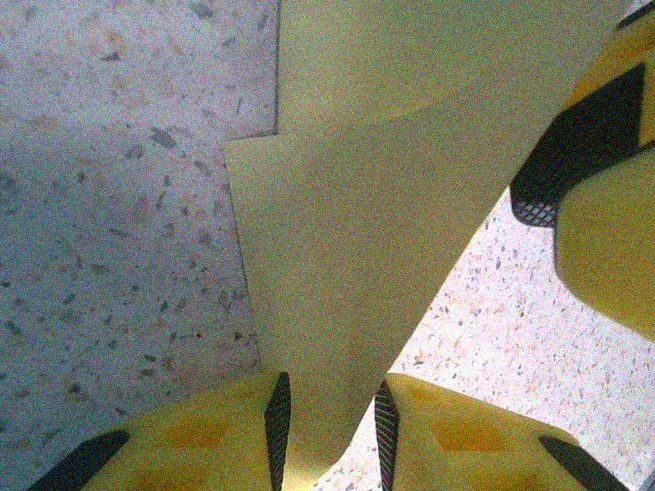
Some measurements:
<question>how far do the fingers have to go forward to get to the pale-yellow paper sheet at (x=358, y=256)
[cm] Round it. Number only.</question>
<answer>1</answer>
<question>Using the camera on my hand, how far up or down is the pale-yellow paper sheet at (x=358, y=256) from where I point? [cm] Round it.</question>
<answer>up by 3</answer>
